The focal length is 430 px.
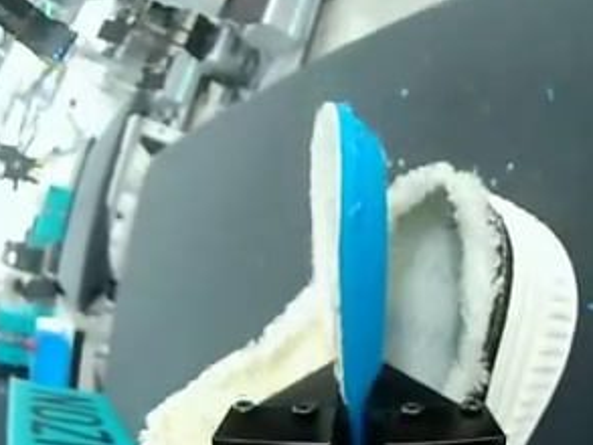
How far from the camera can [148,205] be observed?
2.012 feet

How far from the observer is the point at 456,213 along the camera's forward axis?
0.414ft

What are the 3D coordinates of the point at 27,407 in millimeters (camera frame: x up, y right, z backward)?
(-228, -344, -422)

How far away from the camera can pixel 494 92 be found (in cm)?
17.6

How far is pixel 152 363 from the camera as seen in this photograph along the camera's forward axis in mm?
431

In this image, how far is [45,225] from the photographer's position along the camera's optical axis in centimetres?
235.7

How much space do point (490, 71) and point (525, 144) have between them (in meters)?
0.047

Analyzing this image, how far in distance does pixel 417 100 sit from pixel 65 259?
6.293 ft

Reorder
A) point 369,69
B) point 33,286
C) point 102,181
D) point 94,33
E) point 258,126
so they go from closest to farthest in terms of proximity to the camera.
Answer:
1. point 369,69
2. point 258,126
3. point 102,181
4. point 94,33
5. point 33,286

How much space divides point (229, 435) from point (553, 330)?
9.7cm

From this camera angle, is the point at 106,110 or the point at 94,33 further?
the point at 106,110

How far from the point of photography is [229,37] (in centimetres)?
213.0

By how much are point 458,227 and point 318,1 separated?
2047mm

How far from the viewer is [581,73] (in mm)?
140

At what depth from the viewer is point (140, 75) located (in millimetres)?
3590

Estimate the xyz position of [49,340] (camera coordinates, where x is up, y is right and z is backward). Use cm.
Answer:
(-39.2, -83.9, -122.7)

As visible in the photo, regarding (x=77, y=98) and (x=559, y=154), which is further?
(x=77, y=98)

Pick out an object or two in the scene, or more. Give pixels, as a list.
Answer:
- thin blue insole [351,263]
